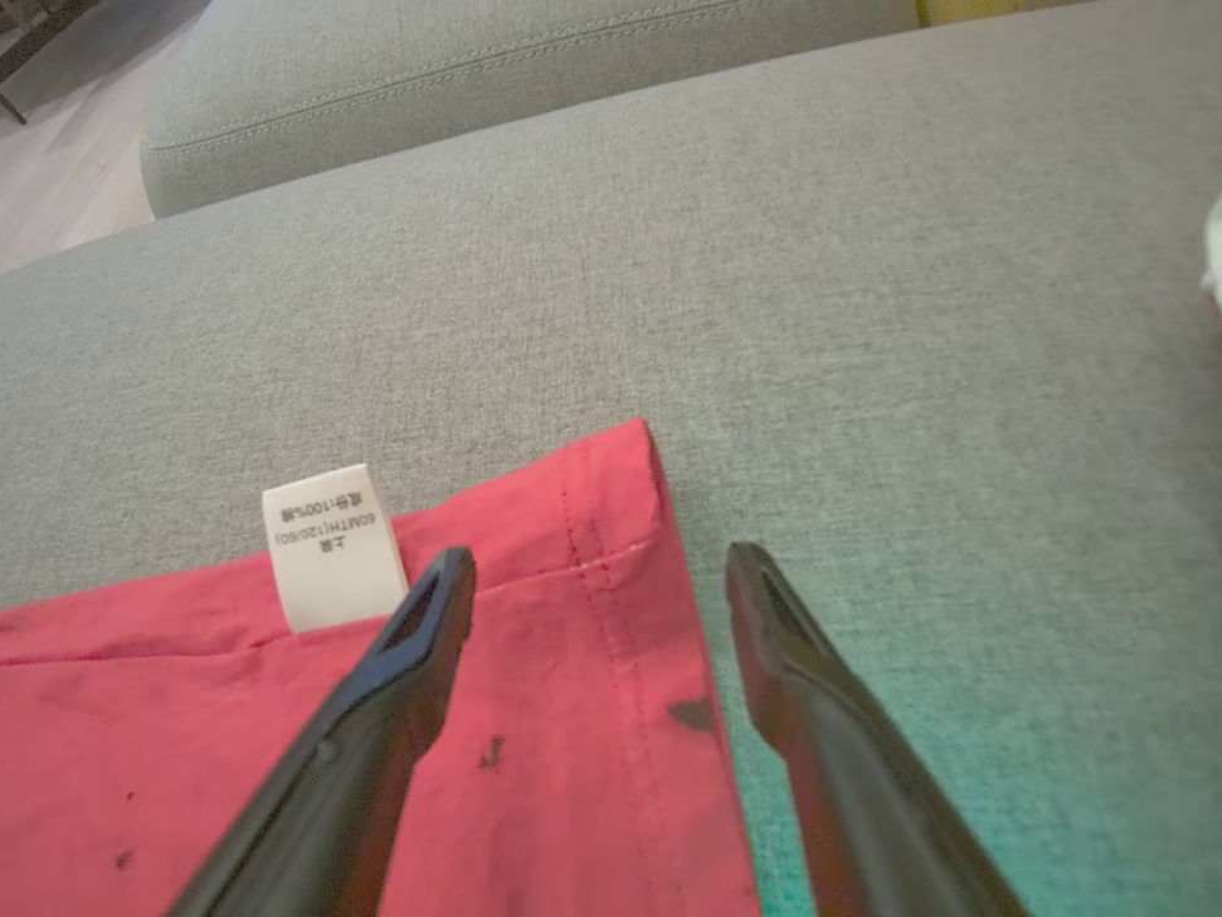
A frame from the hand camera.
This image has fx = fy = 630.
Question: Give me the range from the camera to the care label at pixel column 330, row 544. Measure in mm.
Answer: About 144mm from the camera.

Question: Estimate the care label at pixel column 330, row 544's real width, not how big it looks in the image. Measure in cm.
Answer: 2.9cm wide.

